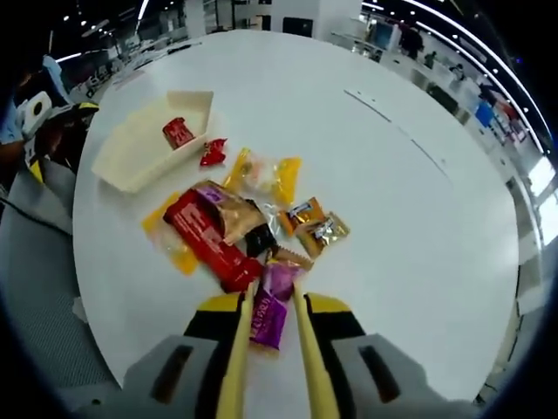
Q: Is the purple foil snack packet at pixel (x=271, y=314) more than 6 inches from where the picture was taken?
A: Nope.
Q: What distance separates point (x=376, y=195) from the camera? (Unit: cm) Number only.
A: 18.8
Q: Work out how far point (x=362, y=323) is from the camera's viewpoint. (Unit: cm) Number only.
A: 12.8
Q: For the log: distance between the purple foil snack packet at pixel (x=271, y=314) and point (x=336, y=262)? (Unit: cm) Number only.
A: 7.3
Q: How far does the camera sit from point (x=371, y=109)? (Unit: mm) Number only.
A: 284
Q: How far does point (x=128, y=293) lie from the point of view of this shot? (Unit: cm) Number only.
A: 12.9
